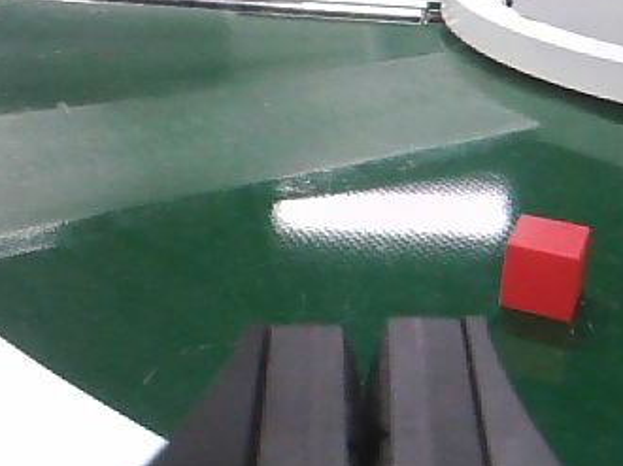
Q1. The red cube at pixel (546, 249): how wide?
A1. About 3.7 centimeters, judging by the image.

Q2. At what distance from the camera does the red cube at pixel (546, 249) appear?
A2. It's 43.7 centimeters away.

